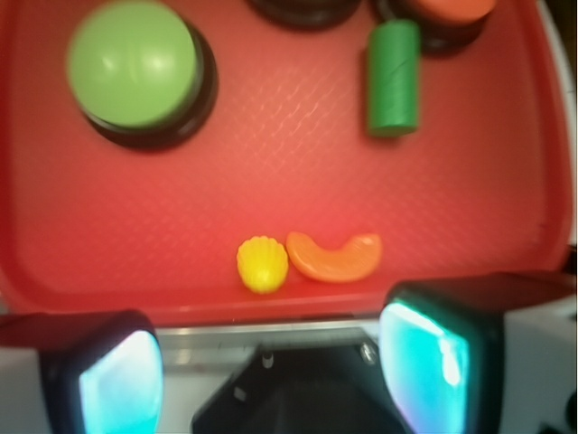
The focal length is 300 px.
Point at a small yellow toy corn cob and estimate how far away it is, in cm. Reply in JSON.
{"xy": [262, 264], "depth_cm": 16.2}
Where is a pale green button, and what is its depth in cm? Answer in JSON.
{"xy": [133, 63], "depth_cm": 14.8}
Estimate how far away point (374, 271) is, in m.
0.196
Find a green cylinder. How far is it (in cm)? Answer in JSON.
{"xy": [395, 76], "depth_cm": 16.5}
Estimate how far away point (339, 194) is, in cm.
19.3
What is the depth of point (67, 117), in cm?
18.1
